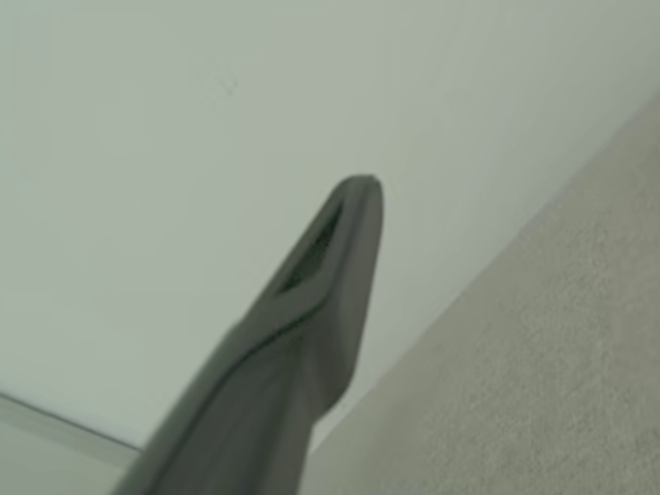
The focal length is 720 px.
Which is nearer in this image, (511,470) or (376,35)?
(511,470)

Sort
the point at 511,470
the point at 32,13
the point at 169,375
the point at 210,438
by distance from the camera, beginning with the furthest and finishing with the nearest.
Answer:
the point at 169,375 > the point at 32,13 > the point at 511,470 > the point at 210,438

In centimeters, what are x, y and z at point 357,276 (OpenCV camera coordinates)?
(0.4, 0.4, 9.7)

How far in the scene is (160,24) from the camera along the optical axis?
0.710 m

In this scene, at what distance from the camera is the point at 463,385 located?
46.6cm

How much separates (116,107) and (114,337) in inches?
14.37

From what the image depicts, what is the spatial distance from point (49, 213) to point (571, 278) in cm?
69.4

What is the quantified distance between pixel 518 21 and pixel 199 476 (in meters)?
0.598

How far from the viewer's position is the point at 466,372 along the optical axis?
0.472 m

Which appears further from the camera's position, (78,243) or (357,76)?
(78,243)

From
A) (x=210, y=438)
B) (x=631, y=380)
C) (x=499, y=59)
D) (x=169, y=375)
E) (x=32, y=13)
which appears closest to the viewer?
(x=210, y=438)

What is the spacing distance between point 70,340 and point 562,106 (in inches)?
28.96

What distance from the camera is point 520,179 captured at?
2.330 feet

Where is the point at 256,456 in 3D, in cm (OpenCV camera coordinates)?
(-0.7, 2.0, 7.7)

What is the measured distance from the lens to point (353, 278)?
9.6 cm

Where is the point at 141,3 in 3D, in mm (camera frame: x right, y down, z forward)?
(-173, -228, 702)

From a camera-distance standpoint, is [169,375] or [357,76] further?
[169,375]

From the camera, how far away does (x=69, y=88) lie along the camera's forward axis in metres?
0.790

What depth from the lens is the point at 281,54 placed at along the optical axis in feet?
2.273

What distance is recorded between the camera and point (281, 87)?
717 millimetres

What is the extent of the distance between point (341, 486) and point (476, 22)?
40.4 centimetres

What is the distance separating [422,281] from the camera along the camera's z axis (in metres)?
0.840

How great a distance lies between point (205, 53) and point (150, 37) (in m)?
0.054
